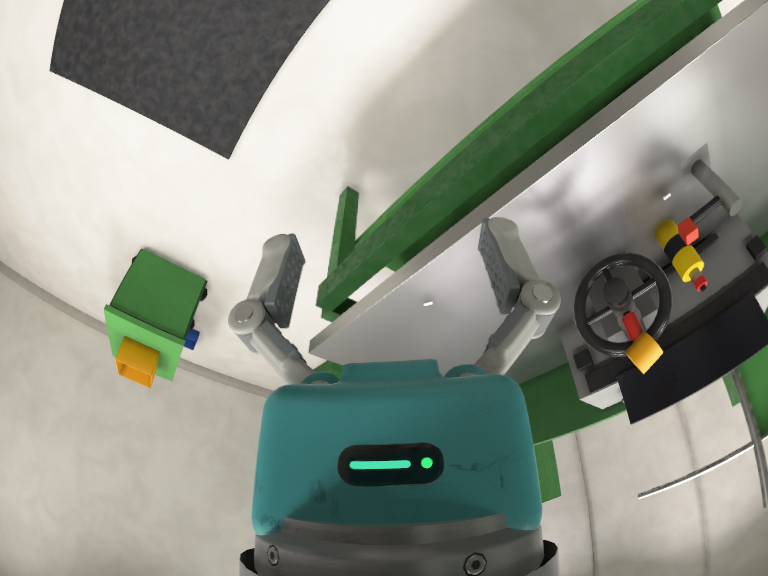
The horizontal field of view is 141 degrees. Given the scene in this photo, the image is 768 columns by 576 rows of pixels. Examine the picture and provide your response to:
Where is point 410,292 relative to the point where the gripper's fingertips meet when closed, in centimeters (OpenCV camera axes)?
(6.0, 3.0, 60.7)

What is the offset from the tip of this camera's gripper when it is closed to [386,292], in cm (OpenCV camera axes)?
(0.4, 3.0, 61.7)

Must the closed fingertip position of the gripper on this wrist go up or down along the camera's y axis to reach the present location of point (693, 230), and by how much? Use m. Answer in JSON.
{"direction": "up", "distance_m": 0.092}

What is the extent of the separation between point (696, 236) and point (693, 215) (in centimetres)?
4.3

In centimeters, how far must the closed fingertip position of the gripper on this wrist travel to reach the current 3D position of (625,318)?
49.9

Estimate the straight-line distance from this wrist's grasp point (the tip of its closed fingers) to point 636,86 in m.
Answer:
0.608

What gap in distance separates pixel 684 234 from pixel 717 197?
125 mm

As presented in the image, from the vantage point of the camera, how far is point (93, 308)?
2.250 meters

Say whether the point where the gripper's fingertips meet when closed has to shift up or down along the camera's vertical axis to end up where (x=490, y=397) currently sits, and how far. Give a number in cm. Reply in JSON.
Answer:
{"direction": "down", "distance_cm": 4.1}

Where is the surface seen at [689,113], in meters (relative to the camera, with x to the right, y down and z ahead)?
(0.581, -0.332, 0.319)

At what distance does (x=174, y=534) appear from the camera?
6.186ft

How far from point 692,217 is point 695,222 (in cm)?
1.2

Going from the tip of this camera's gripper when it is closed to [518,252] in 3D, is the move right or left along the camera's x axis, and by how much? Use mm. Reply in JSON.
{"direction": "right", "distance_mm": 43}

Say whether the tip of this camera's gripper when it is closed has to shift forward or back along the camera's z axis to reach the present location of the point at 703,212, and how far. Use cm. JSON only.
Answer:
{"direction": "forward", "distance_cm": 25.6}

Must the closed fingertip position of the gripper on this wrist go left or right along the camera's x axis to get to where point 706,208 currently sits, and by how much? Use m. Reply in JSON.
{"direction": "right", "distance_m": 0.641}

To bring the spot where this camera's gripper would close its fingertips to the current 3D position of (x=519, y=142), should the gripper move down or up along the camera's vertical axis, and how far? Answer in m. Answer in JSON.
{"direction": "up", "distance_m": 0.292}

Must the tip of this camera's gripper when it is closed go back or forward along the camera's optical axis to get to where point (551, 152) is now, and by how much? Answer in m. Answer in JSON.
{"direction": "forward", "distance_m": 0.360}

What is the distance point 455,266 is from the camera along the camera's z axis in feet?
2.159

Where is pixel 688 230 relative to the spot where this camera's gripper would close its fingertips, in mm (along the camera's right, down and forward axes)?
(591, -93, 276)

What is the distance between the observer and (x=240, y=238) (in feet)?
5.516
